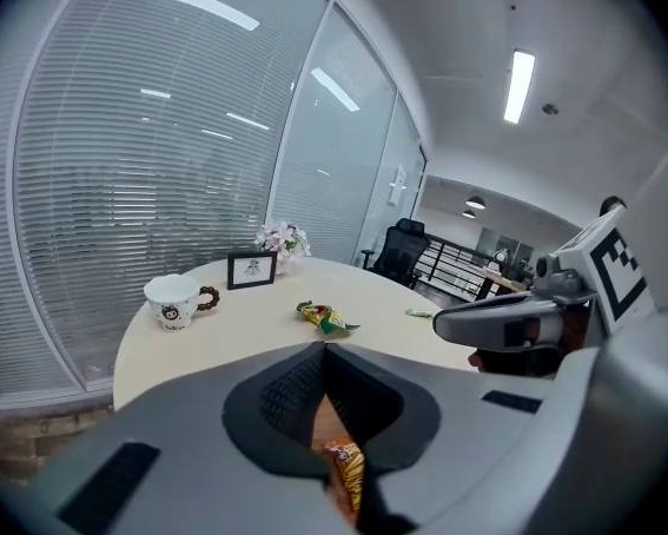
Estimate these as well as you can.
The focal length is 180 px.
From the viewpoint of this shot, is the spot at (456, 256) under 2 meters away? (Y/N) N.
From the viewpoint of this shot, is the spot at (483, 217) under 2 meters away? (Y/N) N.
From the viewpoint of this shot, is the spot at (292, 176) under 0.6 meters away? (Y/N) N.
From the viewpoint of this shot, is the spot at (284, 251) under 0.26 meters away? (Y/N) N.
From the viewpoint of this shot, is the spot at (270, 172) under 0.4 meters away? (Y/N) N.
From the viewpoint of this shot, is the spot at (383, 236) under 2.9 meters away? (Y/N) Y.
